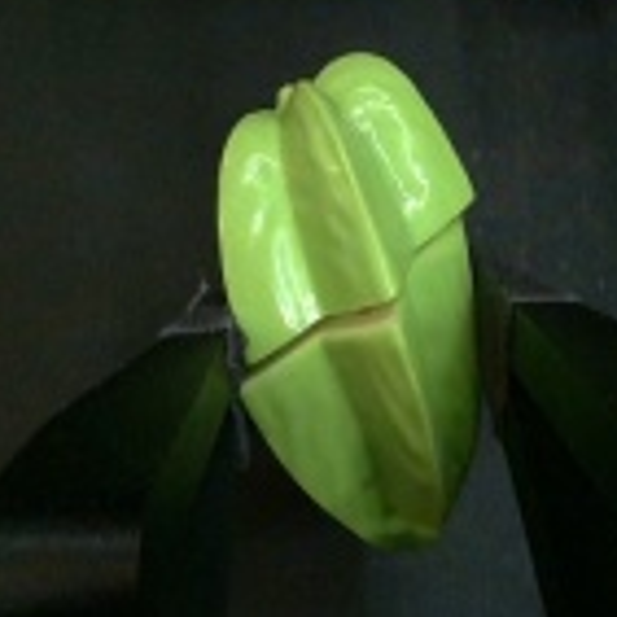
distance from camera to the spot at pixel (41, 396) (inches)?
around 7.3 in

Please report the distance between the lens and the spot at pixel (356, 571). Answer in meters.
around 0.189 m

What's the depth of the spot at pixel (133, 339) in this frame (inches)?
around 7.5 in

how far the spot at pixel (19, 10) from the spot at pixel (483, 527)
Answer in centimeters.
around 17.4 cm

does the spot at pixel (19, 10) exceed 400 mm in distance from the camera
no

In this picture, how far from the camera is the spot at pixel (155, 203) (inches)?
around 7.6 in

